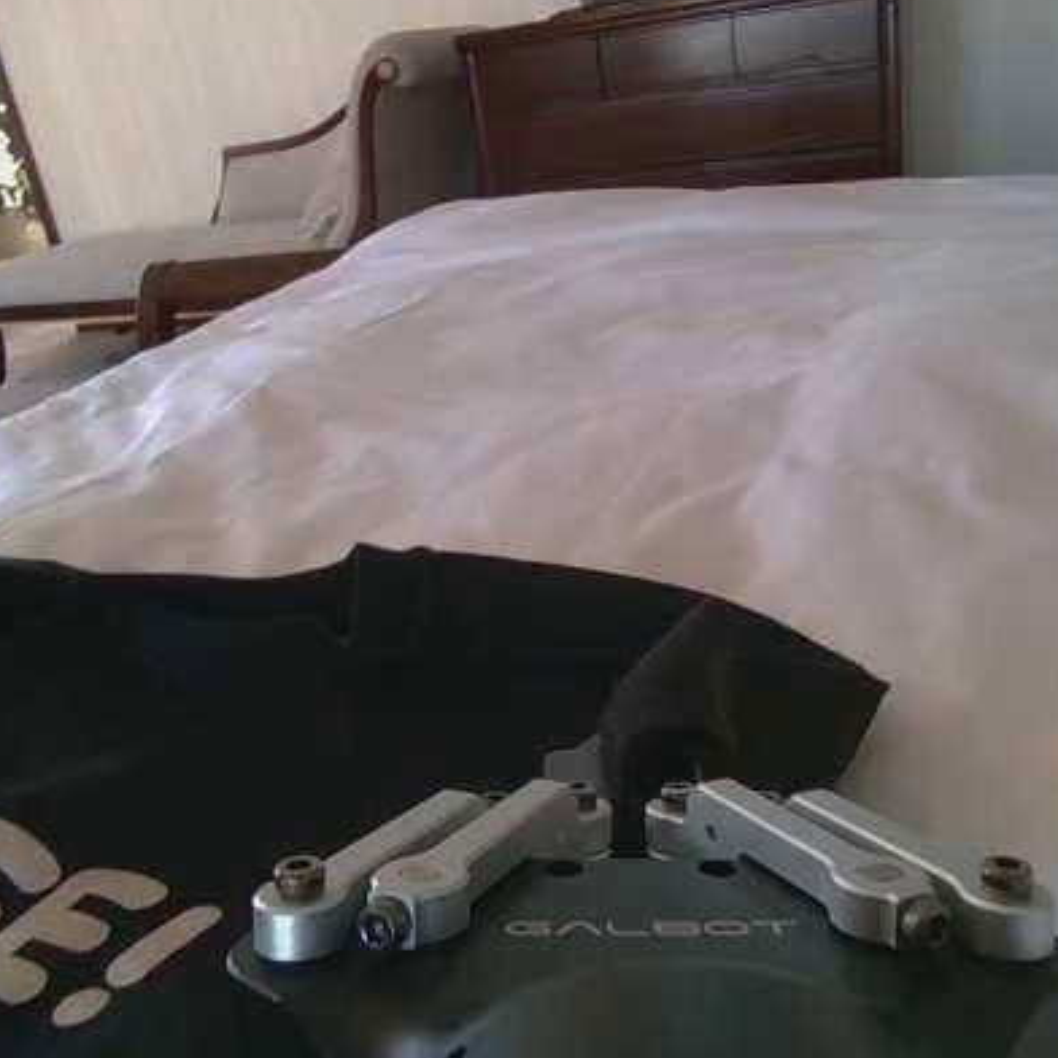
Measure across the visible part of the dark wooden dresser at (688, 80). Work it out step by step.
Real span ≈ 112.7 cm
Endpoints: (470, 91), (899, 71)
Span in the image = √((899 - 470)² + (91 - 71)²) = 429 px
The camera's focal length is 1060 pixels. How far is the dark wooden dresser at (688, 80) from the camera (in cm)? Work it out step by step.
Depth = focal length · real span / span in the image = 1060 · 112.7 / 429 = 278.5 cm
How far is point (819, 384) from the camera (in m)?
0.591
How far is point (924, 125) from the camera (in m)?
2.985
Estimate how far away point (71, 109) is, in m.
3.947
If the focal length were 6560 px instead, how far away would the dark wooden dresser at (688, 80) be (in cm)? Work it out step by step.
Depth = focal length · real span / span in the image = 6560 · 112.7 / 429 = 1723.3 cm
